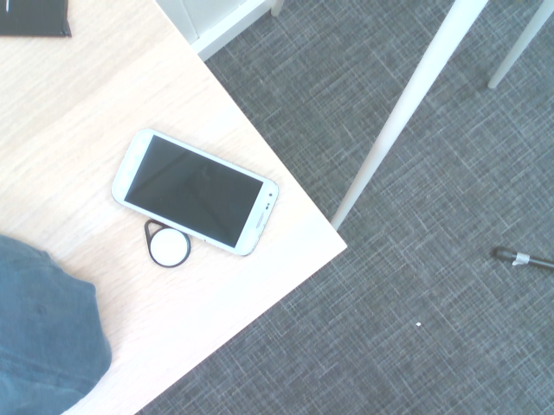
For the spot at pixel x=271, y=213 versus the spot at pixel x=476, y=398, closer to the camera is the spot at pixel x=271, y=213.
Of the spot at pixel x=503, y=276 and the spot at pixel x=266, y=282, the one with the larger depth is the spot at pixel x=503, y=276.
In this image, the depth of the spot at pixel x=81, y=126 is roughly 0.447 metres.
